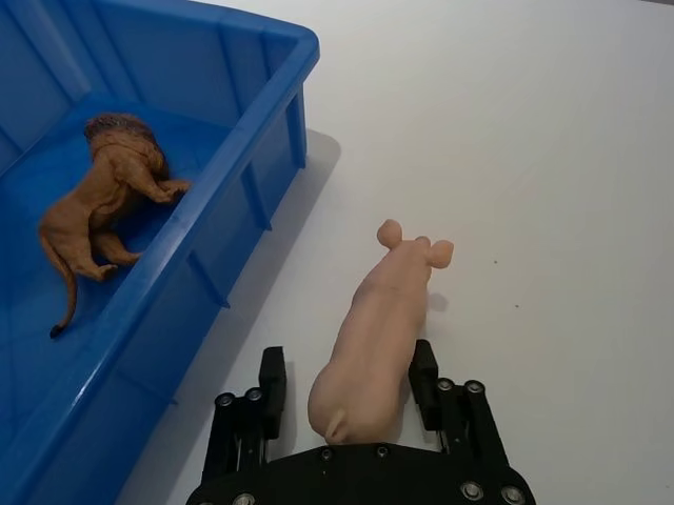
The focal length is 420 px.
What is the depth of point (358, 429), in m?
0.126
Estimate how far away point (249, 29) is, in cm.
19.9
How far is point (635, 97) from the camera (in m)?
0.279
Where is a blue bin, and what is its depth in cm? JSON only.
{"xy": [264, 29], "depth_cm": 19.8}
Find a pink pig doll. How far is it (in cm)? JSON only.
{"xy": [374, 327], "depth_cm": 14.0}
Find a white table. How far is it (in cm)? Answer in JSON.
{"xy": [548, 158], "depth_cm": 25.1}
